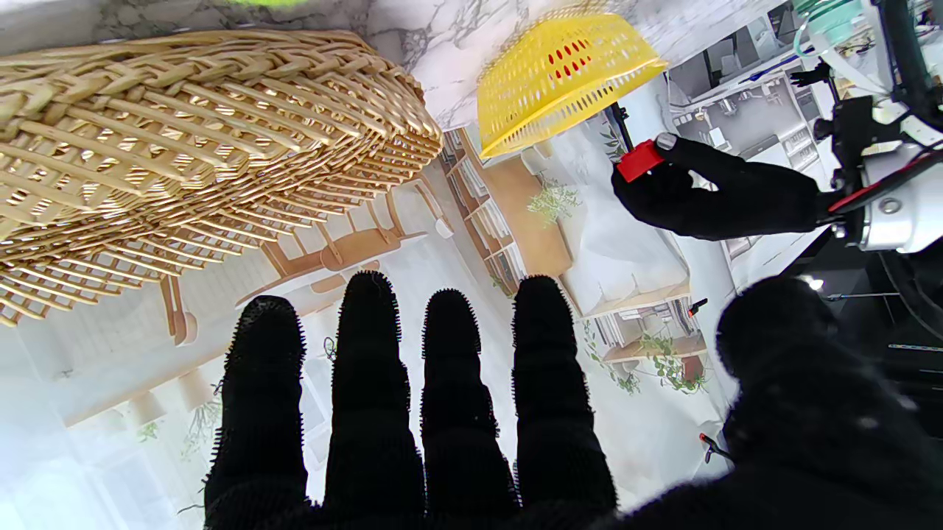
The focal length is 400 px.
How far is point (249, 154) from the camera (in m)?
0.158
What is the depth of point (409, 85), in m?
0.236
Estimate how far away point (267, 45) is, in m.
0.186
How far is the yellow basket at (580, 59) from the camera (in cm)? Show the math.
Actual span ≈ 15.2 cm
Edges: (478, 117), (635, 30)
Span in the image = √((635 − 478)² + (117 − 30)²) = 179 px
Distance from the camera = focal length × actual span / span in the image = 400 × 15.2 / 179 = 34.0 cm
